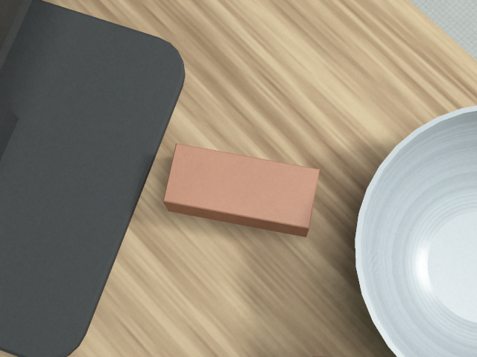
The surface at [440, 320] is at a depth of 45.3 cm.
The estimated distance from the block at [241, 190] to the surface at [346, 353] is 11.7 cm.
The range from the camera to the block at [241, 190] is 45.1 cm.
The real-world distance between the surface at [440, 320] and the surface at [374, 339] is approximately 4.1 cm.
